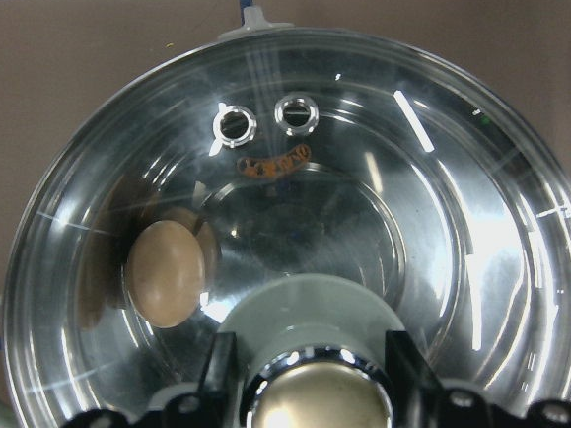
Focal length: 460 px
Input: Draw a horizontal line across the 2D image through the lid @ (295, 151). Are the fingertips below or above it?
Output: below
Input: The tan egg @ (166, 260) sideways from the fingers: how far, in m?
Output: left: 0.069 m
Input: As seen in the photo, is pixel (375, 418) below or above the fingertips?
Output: below
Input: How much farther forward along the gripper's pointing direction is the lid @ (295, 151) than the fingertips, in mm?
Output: approx. 100 mm
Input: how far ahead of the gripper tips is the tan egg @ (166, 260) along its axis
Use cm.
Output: approx. 8.4 cm
